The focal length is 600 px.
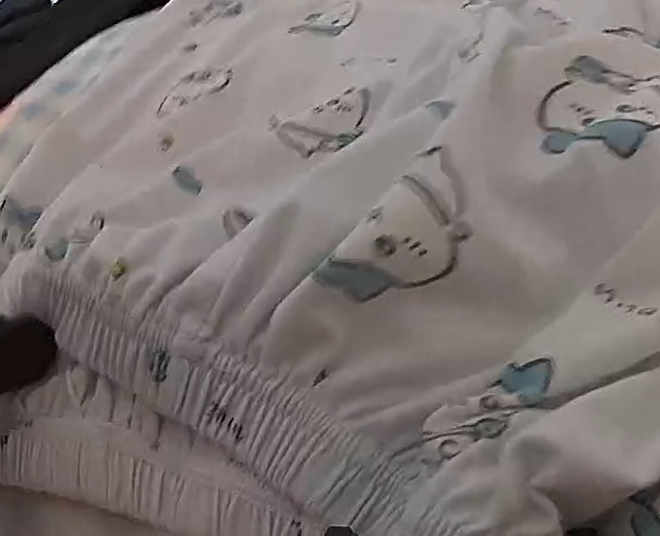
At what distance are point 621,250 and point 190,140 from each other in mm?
167

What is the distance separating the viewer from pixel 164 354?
5.58 inches

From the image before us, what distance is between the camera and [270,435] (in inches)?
4.99

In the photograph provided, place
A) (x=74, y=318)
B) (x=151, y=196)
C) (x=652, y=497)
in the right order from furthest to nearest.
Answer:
1. (x=151, y=196)
2. (x=74, y=318)
3. (x=652, y=497)

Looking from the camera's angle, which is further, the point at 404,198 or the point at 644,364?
the point at 404,198

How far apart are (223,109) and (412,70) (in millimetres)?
77

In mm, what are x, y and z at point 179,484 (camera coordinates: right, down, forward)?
(-39, 51, 136)

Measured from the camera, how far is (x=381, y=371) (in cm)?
12.1

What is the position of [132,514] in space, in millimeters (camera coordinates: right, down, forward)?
(-54, 60, 139)

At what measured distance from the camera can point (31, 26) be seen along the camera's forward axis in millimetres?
405

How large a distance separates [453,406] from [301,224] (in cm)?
5.8

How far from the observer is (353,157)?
15.3 centimetres

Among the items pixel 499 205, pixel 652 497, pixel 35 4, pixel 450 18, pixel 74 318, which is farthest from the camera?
pixel 35 4

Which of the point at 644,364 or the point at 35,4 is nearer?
the point at 644,364

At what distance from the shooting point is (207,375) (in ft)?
0.45

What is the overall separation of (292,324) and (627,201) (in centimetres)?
7.6

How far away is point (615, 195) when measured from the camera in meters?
0.12

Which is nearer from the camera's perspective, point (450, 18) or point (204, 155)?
point (204, 155)

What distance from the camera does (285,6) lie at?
319 mm

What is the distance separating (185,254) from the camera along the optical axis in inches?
6.24

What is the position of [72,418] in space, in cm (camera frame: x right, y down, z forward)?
(-7.2, 3.7, 15.0)

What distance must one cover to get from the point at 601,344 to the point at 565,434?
2.0cm
